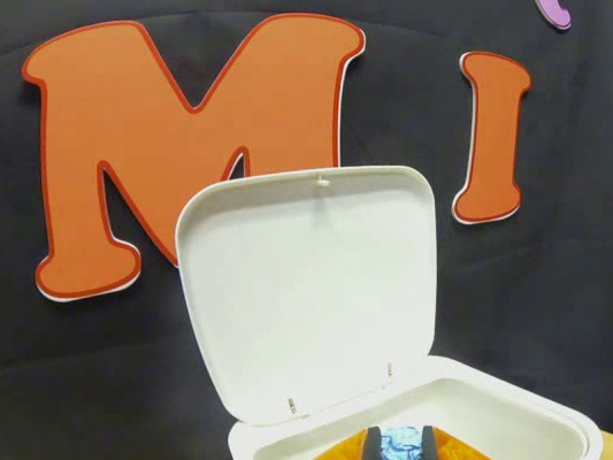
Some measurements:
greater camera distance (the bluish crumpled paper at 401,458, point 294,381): point 294,381
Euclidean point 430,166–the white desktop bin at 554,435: 36.9 cm
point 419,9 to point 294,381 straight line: 50.5 cm
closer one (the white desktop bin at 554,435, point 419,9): the white desktop bin at 554,435
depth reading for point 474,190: 46.3 cm
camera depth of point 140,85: 31.3 cm
